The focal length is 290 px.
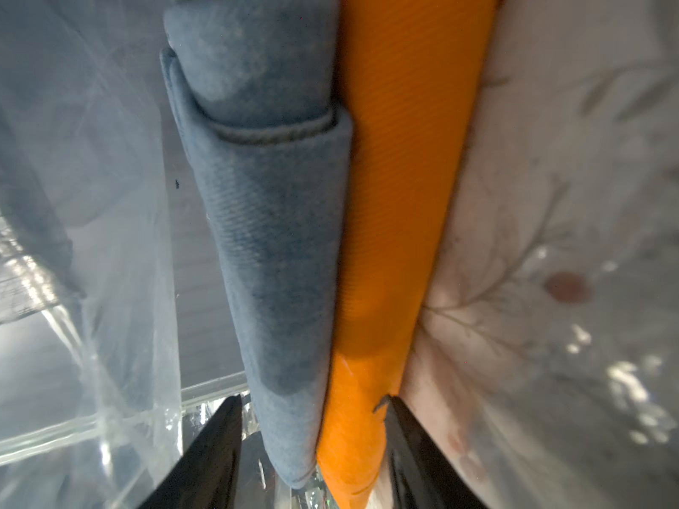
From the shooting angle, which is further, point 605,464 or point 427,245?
point 427,245

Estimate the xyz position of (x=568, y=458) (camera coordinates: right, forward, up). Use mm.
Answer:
(41, 56, -35)

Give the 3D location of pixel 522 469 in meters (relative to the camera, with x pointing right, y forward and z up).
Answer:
(0.039, 0.066, -0.043)

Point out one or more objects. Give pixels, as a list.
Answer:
- denim (273,242)

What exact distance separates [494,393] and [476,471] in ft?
0.09

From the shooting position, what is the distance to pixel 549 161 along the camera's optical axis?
0.161ft

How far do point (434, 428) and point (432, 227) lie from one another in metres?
0.07

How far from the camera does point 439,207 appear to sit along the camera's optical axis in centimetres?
6.7

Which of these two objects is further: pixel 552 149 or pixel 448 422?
pixel 448 422

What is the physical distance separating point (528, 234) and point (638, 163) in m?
0.02

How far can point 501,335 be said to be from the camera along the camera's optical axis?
0.06 m

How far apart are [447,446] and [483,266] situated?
0.195 feet

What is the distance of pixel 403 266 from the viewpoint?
0.235 ft

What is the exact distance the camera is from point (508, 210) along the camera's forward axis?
0.06 metres

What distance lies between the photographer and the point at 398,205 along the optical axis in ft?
0.20

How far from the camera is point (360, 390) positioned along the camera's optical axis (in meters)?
0.09

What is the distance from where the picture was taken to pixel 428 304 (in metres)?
0.09
